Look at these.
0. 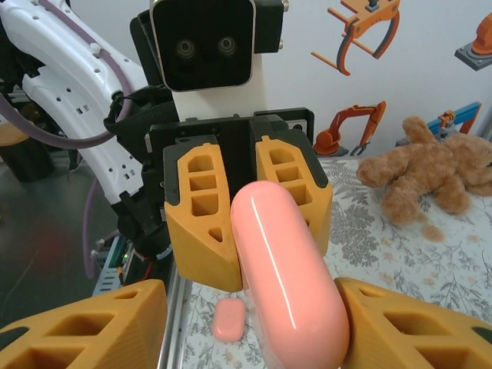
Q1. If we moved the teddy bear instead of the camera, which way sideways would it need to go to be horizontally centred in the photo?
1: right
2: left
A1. 2

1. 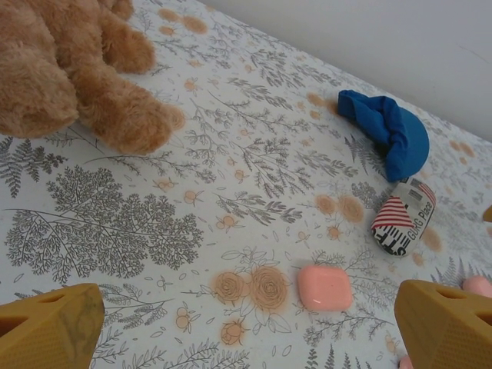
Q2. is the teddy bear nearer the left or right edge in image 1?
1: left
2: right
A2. 1

